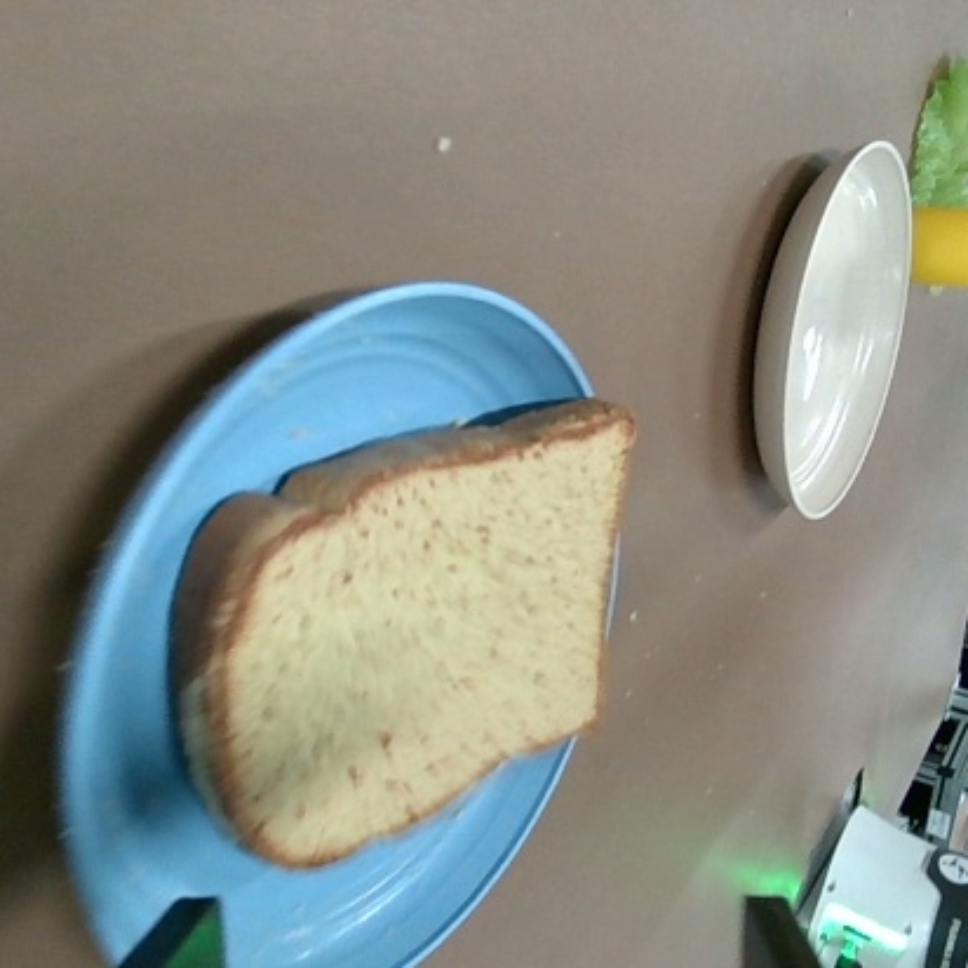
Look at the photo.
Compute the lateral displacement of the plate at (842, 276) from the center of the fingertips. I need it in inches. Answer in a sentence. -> For the fingers to line up with the plate at (842, 276), the hand should shift 6.7 inches right.
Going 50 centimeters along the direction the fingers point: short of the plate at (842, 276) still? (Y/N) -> N.
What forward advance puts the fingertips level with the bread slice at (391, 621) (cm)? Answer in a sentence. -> Along the tool axis, the bread slice at (391, 621) sits beyond the tool tip by 7.7 centimeters.
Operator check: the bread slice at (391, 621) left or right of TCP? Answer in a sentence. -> To line up with the bread slice at (391, 621), the gripper must shift left.
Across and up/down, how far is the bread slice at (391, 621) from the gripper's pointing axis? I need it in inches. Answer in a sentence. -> To center the bread slice at (391, 621) on the tool axis, the gripper moves 1.2 inches left and 1.7 inches up.
